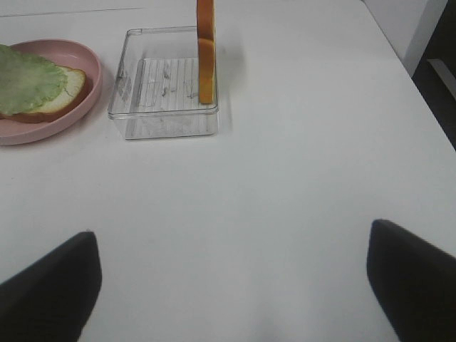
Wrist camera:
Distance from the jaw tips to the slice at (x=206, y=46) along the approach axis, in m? 0.343 m
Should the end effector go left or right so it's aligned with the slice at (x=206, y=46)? left
